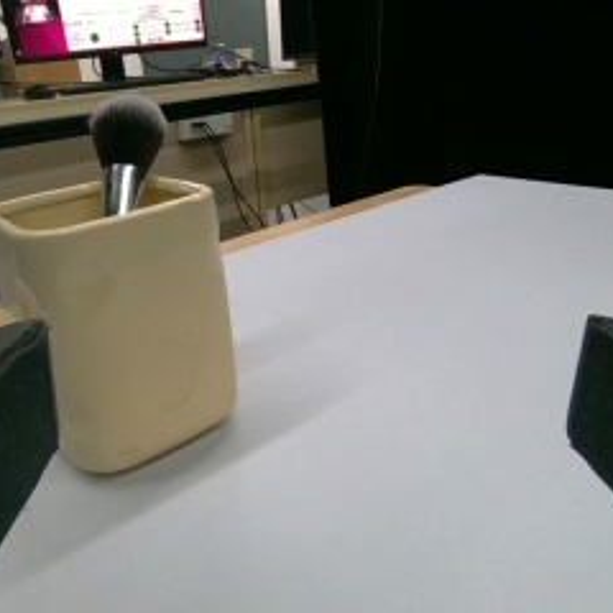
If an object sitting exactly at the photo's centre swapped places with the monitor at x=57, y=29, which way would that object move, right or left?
left
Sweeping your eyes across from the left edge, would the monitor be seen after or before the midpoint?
before
